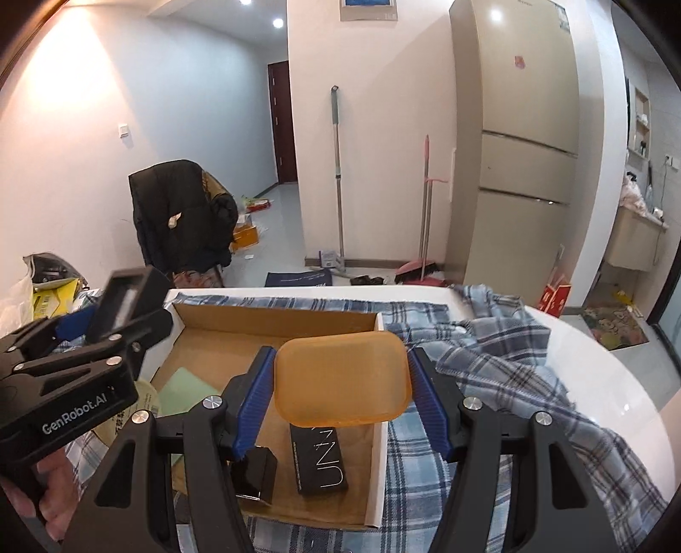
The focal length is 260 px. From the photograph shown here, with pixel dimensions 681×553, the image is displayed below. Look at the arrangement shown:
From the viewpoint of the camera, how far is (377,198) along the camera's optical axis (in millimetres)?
1491

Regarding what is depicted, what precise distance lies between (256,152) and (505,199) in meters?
3.449

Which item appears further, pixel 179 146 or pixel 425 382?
pixel 179 146

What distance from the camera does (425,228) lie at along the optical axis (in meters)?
1.323

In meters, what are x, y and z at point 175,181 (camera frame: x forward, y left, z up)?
(1.123, 0.873, 0.551)

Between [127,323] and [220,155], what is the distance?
3081mm

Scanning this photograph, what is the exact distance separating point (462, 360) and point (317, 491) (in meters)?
0.160

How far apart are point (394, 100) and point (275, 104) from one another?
3224 millimetres

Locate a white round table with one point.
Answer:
[616, 383]

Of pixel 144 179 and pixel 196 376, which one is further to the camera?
pixel 144 179

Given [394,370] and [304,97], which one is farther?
[304,97]

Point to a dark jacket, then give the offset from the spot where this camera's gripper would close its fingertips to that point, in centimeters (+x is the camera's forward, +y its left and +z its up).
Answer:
(183, 217), offset (105.1, 82.6, 39.1)

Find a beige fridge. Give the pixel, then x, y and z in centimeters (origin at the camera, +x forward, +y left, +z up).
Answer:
(519, 141), at (76.2, -73.5, 58.5)

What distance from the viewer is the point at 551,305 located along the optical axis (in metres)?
1.108

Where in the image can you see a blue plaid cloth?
(489, 373)

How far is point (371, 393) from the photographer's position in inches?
3.78

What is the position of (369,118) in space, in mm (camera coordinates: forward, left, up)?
(1243, -167, 923)

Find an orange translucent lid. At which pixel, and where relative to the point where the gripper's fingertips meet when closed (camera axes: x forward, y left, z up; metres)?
[343, 377], offset (-0.030, -0.001, 0.000)

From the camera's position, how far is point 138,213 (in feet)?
3.586

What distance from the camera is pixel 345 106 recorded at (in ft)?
4.013

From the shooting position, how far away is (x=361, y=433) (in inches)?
7.20

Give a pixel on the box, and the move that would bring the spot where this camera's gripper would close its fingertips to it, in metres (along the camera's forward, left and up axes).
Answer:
[272, 320], offset (0.129, 0.069, -0.001)

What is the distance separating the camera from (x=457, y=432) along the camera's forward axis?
6.1 cm
